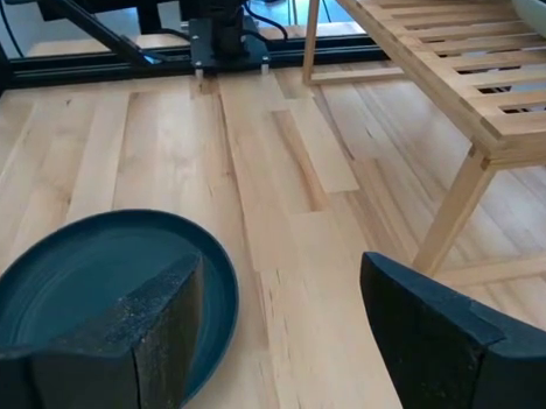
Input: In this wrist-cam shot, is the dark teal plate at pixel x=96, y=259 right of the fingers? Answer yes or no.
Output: no
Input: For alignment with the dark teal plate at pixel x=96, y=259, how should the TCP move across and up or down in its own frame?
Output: left: 0.151 meters, then down: 0.114 meters
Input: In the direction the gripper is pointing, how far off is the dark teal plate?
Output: 0.209 meters
